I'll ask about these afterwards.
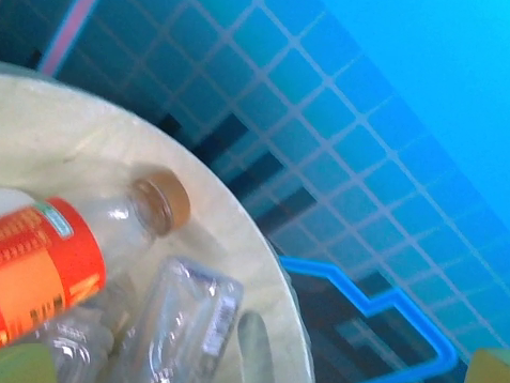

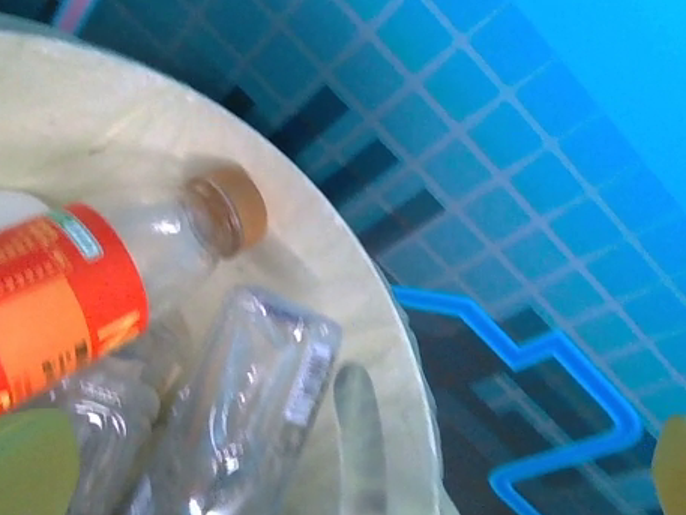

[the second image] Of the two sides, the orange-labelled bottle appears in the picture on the left.
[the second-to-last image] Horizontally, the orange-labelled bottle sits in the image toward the left.
